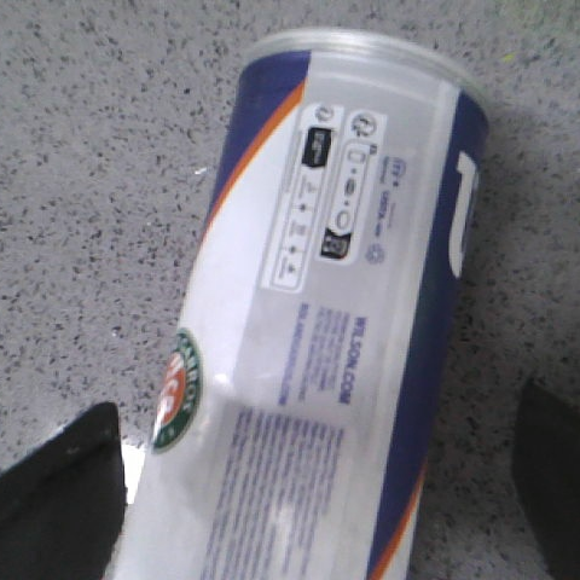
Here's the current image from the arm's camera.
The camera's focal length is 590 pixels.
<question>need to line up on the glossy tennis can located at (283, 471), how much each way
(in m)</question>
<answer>0.009 left, then 0.017 down</answer>
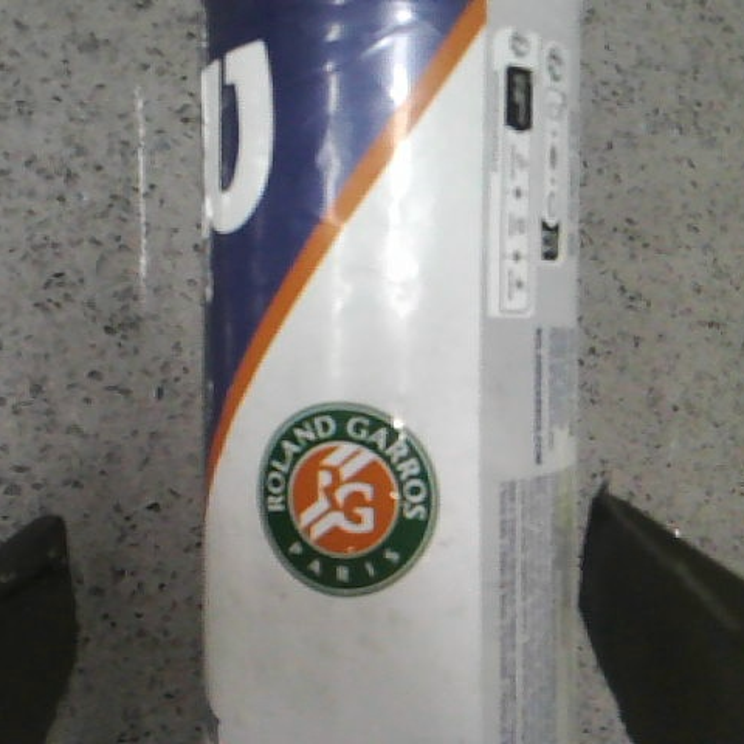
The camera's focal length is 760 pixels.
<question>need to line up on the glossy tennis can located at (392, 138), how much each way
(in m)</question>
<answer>0.005 right, then 0.064 up</answer>
